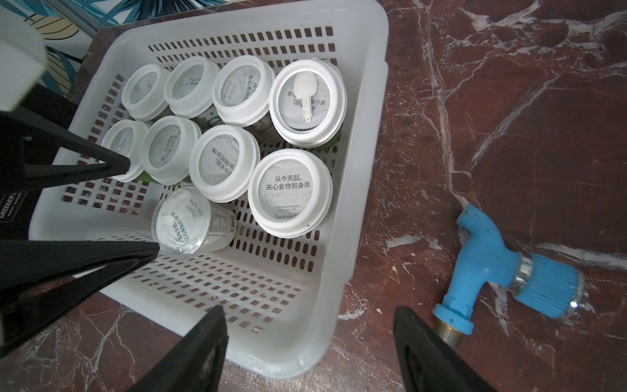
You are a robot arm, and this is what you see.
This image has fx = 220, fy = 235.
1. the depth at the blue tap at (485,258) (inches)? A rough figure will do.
7 in
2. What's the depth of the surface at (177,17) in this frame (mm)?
455 mm
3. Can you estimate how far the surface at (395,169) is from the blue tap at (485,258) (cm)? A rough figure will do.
11 cm
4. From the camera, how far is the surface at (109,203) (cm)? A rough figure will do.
29 cm
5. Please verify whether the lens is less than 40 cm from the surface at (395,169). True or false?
true
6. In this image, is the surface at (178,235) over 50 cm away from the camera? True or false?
false
